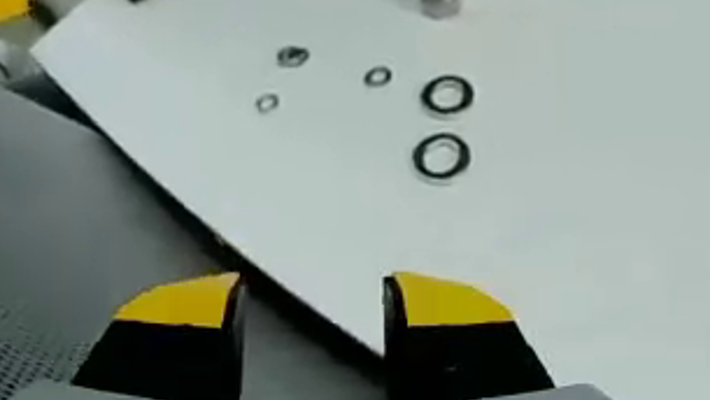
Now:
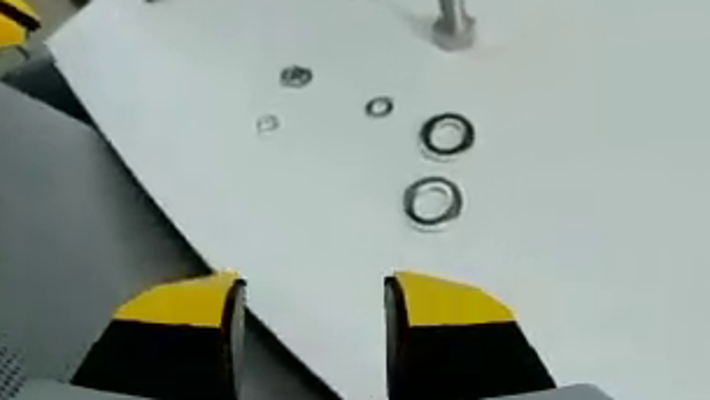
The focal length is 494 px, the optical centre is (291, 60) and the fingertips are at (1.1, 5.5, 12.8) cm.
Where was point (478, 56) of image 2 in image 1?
[468, 22]
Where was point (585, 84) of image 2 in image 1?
[571, 40]
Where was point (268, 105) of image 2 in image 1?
[267, 85]
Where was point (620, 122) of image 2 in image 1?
[608, 71]
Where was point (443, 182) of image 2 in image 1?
[449, 138]
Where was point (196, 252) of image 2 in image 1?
[206, 227]
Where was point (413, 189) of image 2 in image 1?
[421, 147]
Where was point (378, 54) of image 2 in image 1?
[369, 29]
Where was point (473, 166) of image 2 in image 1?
[476, 121]
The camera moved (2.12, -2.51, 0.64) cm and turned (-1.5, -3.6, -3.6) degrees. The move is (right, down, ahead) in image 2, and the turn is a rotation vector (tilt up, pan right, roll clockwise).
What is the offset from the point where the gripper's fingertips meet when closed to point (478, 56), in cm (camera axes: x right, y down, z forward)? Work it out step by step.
Match in image 1: (468, 22)
Lens distortion: small
With the camera's turn undone = (468, 22) rotated by (1.5, 3.6, 3.6) degrees = (507, 20)
Parallax in y = 20 − 56 = -36 px
Pixels from centre = 20 − 60 = -40 px
Depth = (focal length × move down − pixels from centre × move ahead) ÷ parallax = (494 × (-2.51) − (-40) × 0.64) ÷ (-36) = (-1239.94 − (-25.6)) ÷ (-36) = -1214.34 ÷ (-36) = 33.7 cm
Right of the camera ≈ 13.3 cm
Down from the camera ≈ -0.3 cm
Offset = (right, down, depth) − fingertips = (13.3, -0.3, 33.7) − (1.1, 5.5, 12.8) = (12.2, -5.8, 20.9) cm
Would closing now pinch that exact spot? no
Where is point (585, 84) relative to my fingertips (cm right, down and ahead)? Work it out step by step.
Match in image 1: (571, 40)
Lens distortion: too large to triangulate
Depth ≈ 28.9 cm
Right of the camera ≈ 19.7 cm
Down from the camera ≈ 1.6 cm
Offset = (right, down, depth) − fingertips = (19.7, 1.6, 28.9) − (1.1, 5.5, 12.8) = (18.6, -3.9, 16.1) cm
Would closing now pinch that exact spot? no
